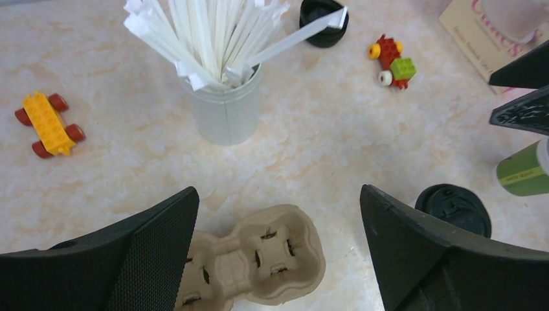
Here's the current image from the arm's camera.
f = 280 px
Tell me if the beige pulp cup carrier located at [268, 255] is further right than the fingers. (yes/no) no
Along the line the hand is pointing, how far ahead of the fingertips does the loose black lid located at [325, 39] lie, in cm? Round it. approximately 42 centimeters
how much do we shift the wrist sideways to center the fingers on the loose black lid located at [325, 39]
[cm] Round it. 9 centimeters right
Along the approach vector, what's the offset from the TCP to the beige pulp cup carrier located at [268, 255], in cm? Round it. approximately 5 centimeters
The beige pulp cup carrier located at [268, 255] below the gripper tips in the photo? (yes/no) yes
